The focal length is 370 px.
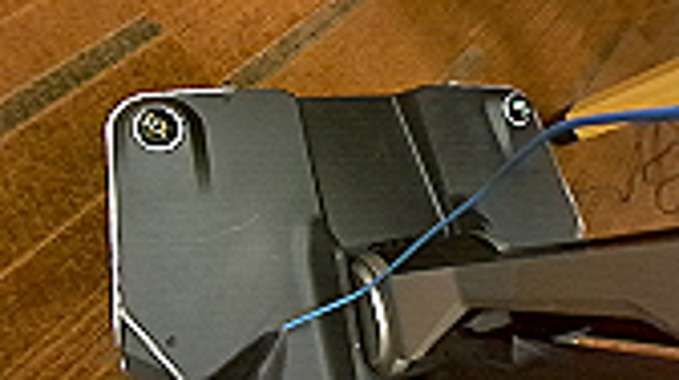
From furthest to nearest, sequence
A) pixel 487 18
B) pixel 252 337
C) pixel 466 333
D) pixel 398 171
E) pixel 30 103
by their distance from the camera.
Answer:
pixel 487 18, pixel 30 103, pixel 398 171, pixel 252 337, pixel 466 333

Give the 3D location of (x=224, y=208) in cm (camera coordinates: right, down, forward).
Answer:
(-12.9, 2.0, 41.3)

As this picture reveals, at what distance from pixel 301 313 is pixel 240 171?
0.575ft

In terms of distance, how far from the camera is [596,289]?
7.63 inches

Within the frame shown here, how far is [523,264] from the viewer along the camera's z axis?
236 mm

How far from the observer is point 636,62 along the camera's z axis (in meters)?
1.278

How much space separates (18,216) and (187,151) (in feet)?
1.321

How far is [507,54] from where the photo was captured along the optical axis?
3.441 feet

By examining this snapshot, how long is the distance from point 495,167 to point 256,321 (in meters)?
0.409

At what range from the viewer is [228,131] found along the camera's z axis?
44.1 cm

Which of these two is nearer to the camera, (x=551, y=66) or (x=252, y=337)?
(x=252, y=337)

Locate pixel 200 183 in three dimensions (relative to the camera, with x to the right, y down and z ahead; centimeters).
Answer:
(-15.7, -0.7, 41.3)

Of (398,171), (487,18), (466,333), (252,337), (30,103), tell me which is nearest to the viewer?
(466,333)

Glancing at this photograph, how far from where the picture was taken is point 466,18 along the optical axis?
3.360ft

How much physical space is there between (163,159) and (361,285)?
0.256m

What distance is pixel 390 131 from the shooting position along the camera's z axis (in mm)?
556

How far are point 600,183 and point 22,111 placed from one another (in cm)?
141.0

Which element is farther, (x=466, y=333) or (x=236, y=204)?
(x=236, y=204)

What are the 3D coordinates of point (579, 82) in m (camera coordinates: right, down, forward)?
(0.742, -0.331, 1.127)

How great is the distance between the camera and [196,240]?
39.6 centimetres

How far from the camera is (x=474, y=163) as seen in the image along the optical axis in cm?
55.0

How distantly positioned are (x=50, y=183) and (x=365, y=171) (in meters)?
0.536

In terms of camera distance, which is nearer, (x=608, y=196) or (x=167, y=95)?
(x=167, y=95)
